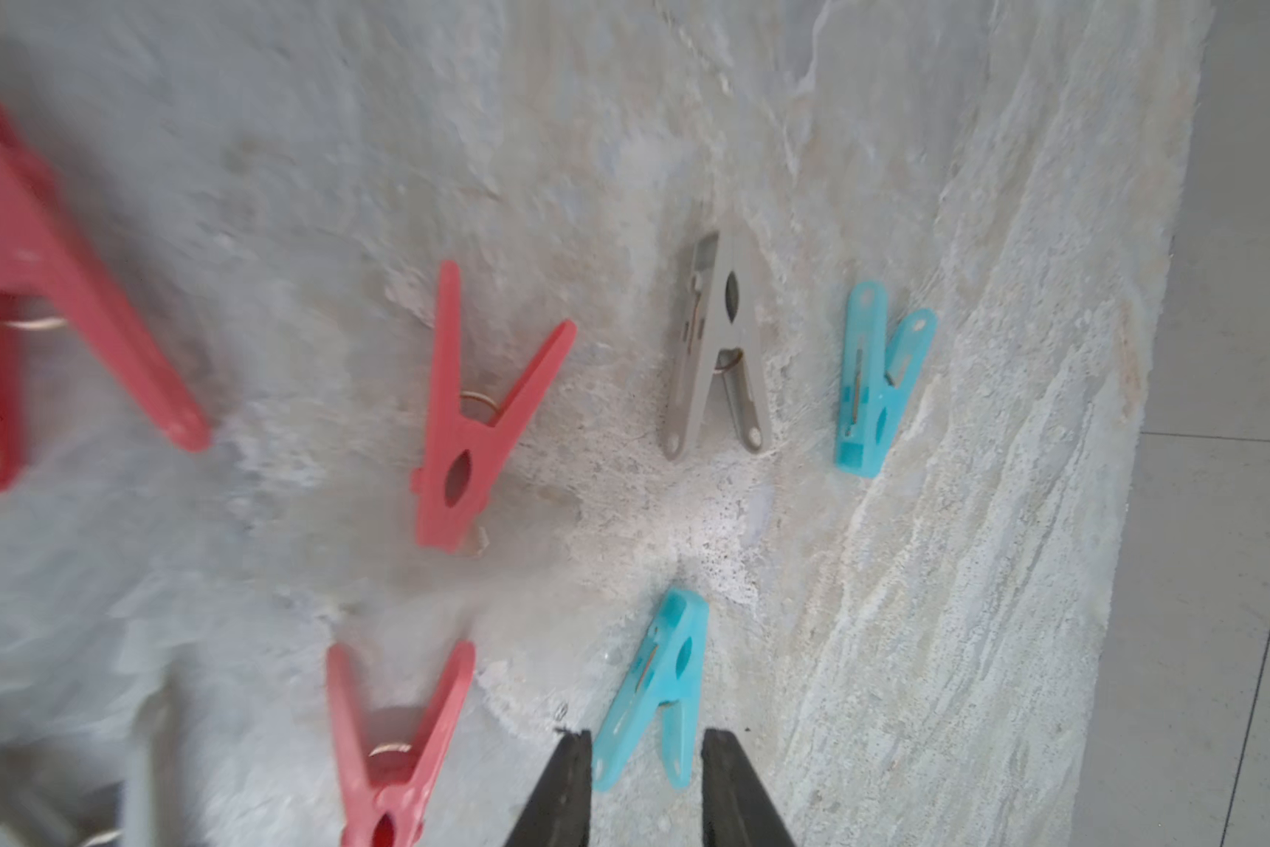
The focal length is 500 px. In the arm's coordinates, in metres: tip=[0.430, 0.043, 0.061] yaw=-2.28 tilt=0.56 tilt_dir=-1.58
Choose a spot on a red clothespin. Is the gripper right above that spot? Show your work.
Red clothespin: at (471, 441)
Where the gripper would land: (576, 648)
Gap right in the image ≈ -0.028 m
Gap up in the image ≈ 0.055 m
Image right, in the arm's axes = (cos(yaw), sin(yaw)) = (cos(-2.28), sin(-2.28)) = (-0.651, -0.759)
Image up, in the arm's axes = (-sin(yaw), cos(yaw)) = (0.759, -0.651)
Move = gap right × image right + gap up × image up = -0.028 × (-0.651, -0.759) + 0.055 × (0.759, -0.651) = (0.060, -0.015) m
Goal = tip + move = (0.430, 0.043) + (0.060, -0.015) = (0.490, 0.028) m
Length of the move = √(0.060² + (-0.015)²) = 0.062 m
Lined up (within 0.02 m)? 0.062 ≥ 0.02, so no
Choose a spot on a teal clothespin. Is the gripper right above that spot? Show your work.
Teal clothespin: at (663, 676)
Where the gripper would land: (576, 648)
Gap right in the image ≈ 0.021 m
Gap up in the image ≈ -0.007 m
Image right, in the arm's axes = (cos(yaw), sin(yaw)) = (cos(-2.28), sin(-2.28)) = (-0.651, -0.759)
Image up, in the arm's axes = (-sin(yaw), cos(yaw)) = (0.759, -0.651)
Move = gap right × image right + gap up × image up = 0.021 × (-0.651, -0.759) + (-0.007) × (0.759, -0.651) = (-0.019, -0.011) m
Goal = tip + move = (0.430, 0.043) + (-0.019, -0.011) = (0.411, 0.032) m
Length of the move = √((-0.019)² + (-0.011)²) = 0.022 m
Lined up (within 0.02 m)? 0.022 ≥ 0.02, so no
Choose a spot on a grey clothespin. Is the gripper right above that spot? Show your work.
Grey clothespin: at (719, 344)
Where the gripper would land: (576, 648)
Gap right in the image ≈ 0.034 m
Gap up in the image ≈ 0.077 m
Image right, in the arm's axes = (cos(yaw), sin(yaw)) = (cos(-2.28), sin(-2.28)) = (-0.651, -0.759)
Image up, in the arm's axes = (-sin(yaw), cos(yaw)) = (0.759, -0.651)
Move = gap right × image right + gap up × image up = 0.034 × (-0.651, -0.759) + 0.077 × (0.759, -0.651) = (0.036, -0.076) m
Goal = tip + move = (0.430, 0.043) + (0.036, -0.076) = (0.466, -0.033) m
Length of the move = √(0.036² + (-0.076)²) = 0.084 m
Lined up (within 0.02 m)? 0.084 ≥ 0.02, so no
